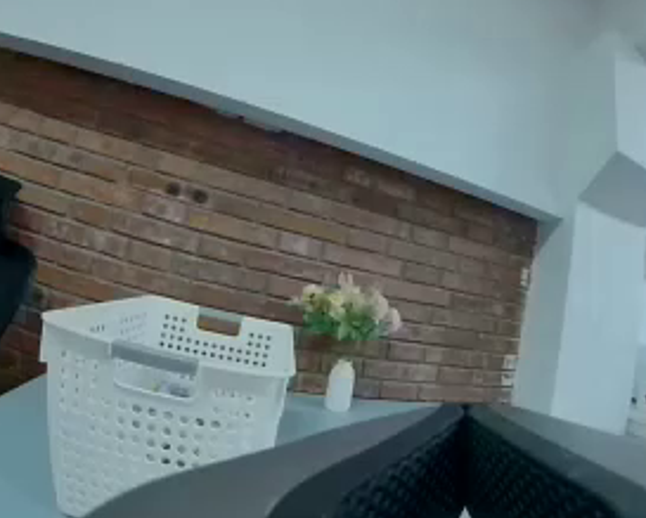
<question>What distance is the basket at [164, 400] from the camera at? A rough figure will do.</question>
<answer>about 33 cm</answer>
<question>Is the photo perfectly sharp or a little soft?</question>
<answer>A little soft</answer>
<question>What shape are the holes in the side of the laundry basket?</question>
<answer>Round</answer>
<question>From the camera, how far is the point at [545, 95]? A rough figure will do.</question>
<answer>about 98 cm</answer>
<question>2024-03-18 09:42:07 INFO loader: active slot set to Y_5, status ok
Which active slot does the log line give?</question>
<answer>Y_5</answer>
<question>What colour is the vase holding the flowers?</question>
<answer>The vase is white.</answer>
